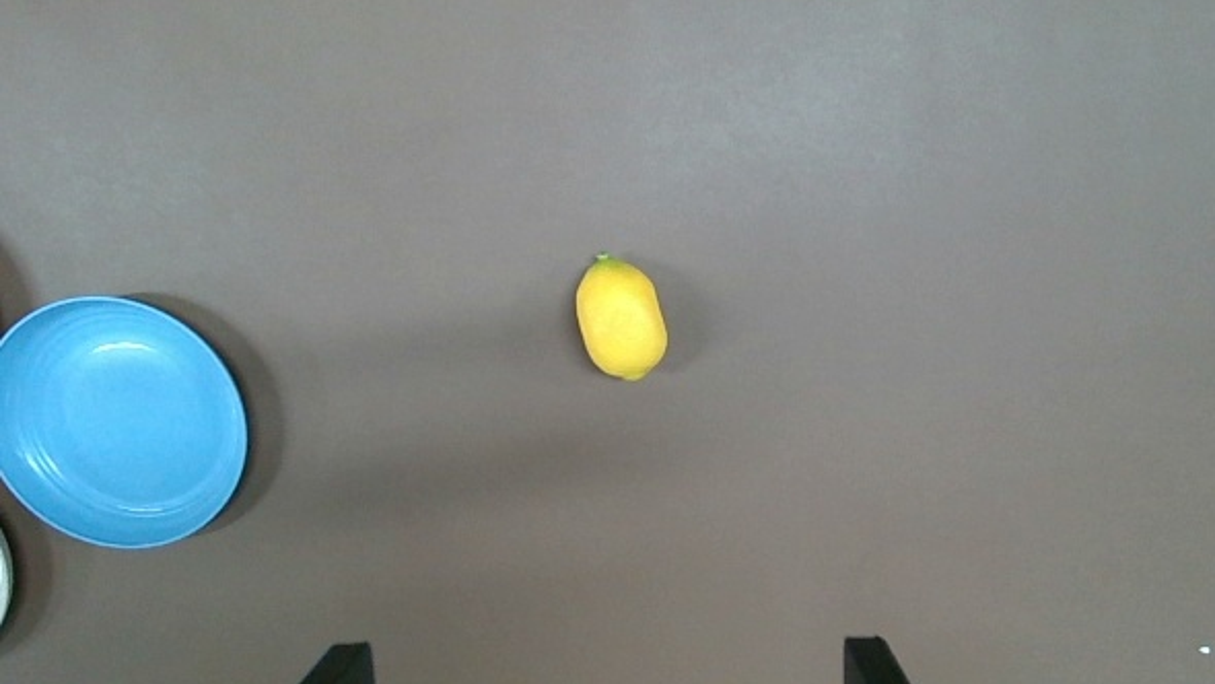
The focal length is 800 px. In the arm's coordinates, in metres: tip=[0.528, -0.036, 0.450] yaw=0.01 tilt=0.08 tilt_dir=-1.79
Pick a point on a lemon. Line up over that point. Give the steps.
Lemon: at (618, 318)
Going straight down, the gripper lands at: (652, 335)
Gap right in the picture: about -0.023 m
Gap up in the picture: about 0.012 m
Picture right, in the arm's axes = (cos(yaw), sin(yaw)) = (cos(0.01), sin(0.01)) = (1.000, 0.010)
Picture up, in the arm's axes = (-sin(yaw), cos(yaw)) = (-0.010, 1.000)
Move = gap right * picture right + gap up * picture up = -0.023 * (1.000, 0.010) + 0.012 * (-0.010, 1.000) = (-0.023, 0.012) m
Target = tip + move = (0.528, -0.036) + (-0.023, 0.012) = (0.505, -0.024) m
Distance to move = sqrt((-0.023)^2 + 0.012^2) = 0.026 m
Already lined up (within 0.02 m)? 0.026 >= 0.02, so no
